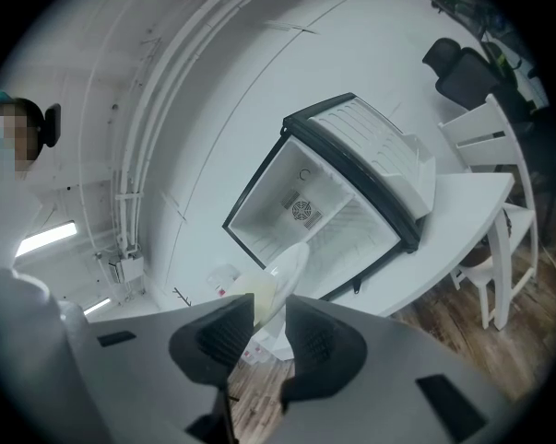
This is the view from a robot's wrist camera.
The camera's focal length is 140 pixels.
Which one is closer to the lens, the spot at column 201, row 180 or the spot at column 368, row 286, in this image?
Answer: The spot at column 368, row 286.
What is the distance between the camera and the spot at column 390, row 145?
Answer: 35.0 cm.
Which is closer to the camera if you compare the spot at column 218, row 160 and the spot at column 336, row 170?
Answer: The spot at column 336, row 170.
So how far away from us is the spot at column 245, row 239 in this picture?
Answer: 49.9 cm.
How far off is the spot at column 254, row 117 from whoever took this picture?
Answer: 102.1 cm.
